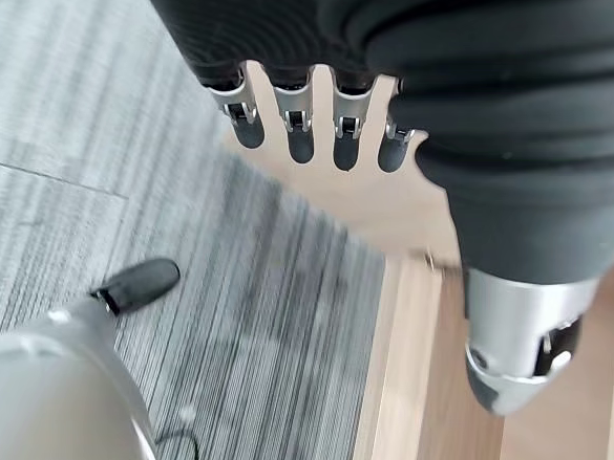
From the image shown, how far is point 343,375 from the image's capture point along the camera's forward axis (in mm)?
667

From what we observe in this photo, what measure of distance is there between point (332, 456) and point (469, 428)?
0.970 ft

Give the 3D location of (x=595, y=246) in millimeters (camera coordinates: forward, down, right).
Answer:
(54, 3, 49)

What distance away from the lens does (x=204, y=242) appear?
23.32 inches

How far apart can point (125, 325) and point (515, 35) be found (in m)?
0.616

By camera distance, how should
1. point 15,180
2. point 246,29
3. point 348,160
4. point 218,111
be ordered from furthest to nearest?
1. point 218,111
2. point 15,180
3. point 348,160
4. point 246,29

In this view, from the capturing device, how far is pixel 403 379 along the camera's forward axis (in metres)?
0.630

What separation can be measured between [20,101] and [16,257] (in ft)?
0.769

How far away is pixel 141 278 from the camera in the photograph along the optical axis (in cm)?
53.8

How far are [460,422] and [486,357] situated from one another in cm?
74.1

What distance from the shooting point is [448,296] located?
68.1 centimetres

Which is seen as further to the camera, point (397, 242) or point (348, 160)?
point (397, 242)

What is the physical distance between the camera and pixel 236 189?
621 millimetres

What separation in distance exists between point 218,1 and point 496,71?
0.053 meters

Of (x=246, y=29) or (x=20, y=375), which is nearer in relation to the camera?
(x=246, y=29)

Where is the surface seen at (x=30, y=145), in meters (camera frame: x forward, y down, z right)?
(0.518, -0.127, -0.413)

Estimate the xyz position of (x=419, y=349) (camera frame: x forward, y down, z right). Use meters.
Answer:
(0.647, 0.243, 0.228)

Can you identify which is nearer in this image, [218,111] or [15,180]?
[15,180]

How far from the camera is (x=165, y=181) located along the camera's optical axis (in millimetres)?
578

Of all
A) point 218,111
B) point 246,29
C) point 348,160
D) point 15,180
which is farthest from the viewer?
point 218,111

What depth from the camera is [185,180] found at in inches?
23.21

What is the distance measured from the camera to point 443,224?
1.492 ft

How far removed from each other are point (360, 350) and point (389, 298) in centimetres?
12.9
